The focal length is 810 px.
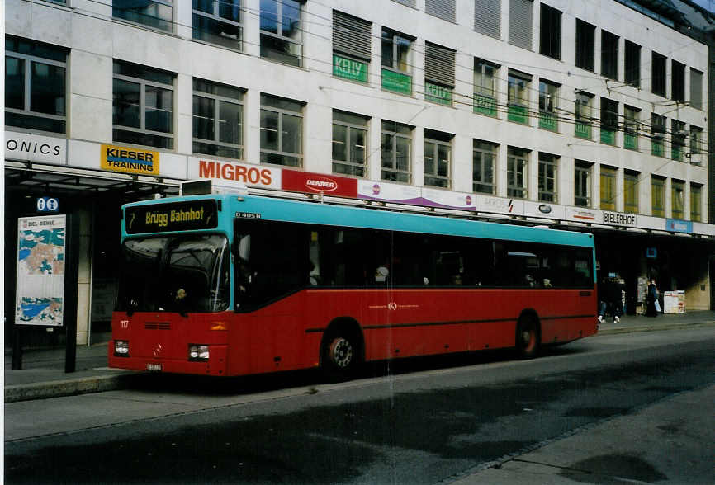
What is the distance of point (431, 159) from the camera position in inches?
1056

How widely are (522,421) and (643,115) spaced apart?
3241 centimetres

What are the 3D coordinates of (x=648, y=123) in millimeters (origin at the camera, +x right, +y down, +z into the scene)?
(13819, -5665, 38625)

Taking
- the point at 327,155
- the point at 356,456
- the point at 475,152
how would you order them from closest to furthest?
the point at 356,456 < the point at 327,155 < the point at 475,152

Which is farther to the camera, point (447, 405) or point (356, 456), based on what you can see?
point (447, 405)

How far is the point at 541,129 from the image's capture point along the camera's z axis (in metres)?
31.9

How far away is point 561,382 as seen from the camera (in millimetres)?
12734

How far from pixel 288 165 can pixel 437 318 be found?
8794 millimetres

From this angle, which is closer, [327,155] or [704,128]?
[327,155]

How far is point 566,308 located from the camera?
18.5 m

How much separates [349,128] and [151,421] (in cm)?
1604

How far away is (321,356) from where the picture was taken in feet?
40.9

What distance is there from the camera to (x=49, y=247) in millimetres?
12852

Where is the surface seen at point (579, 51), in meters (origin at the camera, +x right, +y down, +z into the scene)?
(9.28, -8.00, 34.06)

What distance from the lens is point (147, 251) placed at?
11.8m

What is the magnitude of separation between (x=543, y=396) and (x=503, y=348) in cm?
676

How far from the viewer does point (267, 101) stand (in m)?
21.6

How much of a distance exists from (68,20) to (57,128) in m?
2.30

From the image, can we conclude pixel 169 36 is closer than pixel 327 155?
Yes

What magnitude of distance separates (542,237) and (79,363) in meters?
9.81

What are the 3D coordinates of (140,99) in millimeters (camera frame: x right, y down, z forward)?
(-5016, -3316, 18828)

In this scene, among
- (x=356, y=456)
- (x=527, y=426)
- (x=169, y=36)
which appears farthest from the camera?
(x=169, y=36)

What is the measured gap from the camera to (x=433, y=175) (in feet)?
88.3
